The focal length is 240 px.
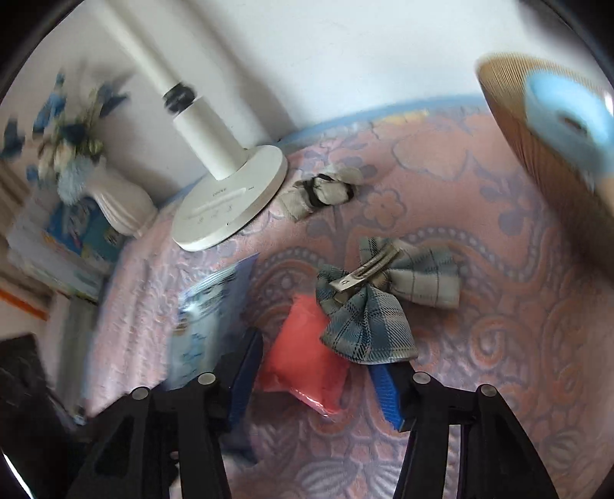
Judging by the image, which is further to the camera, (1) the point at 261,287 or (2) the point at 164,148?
(2) the point at 164,148

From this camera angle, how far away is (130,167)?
1.039ft

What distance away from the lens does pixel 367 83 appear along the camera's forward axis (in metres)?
0.22

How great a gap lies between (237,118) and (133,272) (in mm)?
267

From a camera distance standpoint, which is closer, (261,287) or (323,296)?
(323,296)

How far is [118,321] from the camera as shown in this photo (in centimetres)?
24.5

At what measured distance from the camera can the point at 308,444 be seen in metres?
0.10

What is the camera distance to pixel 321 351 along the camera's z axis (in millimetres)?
100

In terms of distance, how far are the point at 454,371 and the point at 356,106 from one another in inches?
12.02

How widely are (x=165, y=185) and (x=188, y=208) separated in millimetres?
188

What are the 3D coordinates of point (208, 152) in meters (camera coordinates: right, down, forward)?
(-0.113, -0.134, 0.225)

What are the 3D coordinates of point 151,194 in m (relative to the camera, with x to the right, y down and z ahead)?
(-0.319, -0.154, 0.384)

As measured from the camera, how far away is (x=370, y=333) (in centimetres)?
9.3

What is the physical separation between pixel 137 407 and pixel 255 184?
20.5cm

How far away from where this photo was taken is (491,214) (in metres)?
0.11

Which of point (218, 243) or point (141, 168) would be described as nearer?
point (218, 243)

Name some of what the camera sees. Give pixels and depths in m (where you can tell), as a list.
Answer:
- black band (322, 192)
- plaid bow hair clip (368, 307): 0.102 m
- red soft pouch (303, 361): 0.098 m

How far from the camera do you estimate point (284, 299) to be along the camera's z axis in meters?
0.15
